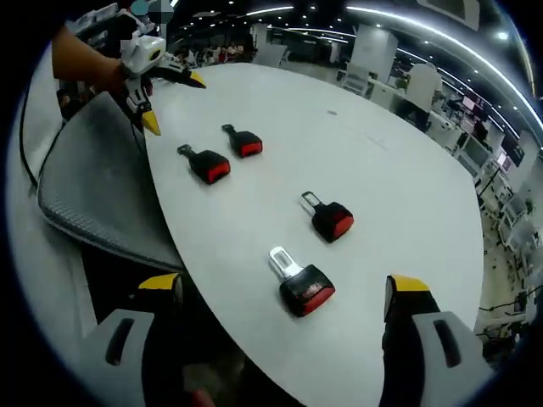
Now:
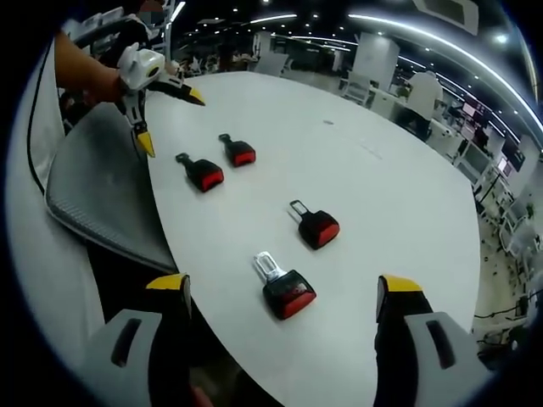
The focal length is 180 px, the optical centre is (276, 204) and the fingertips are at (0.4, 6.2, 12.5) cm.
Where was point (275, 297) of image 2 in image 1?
[293, 294]
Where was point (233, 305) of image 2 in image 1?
[248, 303]
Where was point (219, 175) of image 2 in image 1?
[225, 167]
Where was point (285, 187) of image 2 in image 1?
[294, 179]
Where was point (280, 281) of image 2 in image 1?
[298, 278]
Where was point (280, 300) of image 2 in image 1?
[298, 298]
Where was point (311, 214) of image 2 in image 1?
[324, 206]
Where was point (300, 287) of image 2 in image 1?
[319, 282]
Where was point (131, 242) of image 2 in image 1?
[130, 241]
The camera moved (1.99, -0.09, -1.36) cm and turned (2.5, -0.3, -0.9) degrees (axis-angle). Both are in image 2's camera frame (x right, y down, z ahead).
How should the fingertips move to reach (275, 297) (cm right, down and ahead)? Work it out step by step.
In image 1: (293, 294)
Lens distortion: too large to triangulate
Depth by eye ≈ 18.9 cm
Right of the camera ≈ -0.1 cm
Down from the camera ≈ 10.8 cm
Offset = (right, down, depth) − fingertips = (-0.1, 10.8, 18.9) − (0.4, 6.2, 12.5) = (-0.5, 4.6, 6.4) cm
Between the fingers? no
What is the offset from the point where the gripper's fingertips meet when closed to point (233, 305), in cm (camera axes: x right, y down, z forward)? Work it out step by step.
In image 1: (248, 303)
Lens distortion: too large to triangulate
Depth by eye ≈ 19.1 cm
Right of the camera ≈ -5.2 cm
Down from the camera ≈ 12.5 cm
Offset = (right, down, depth) − fingertips = (-5.2, 12.5, 19.1) − (0.4, 6.2, 12.5) = (-5.6, 6.3, 6.6) cm
Between the fingers? no
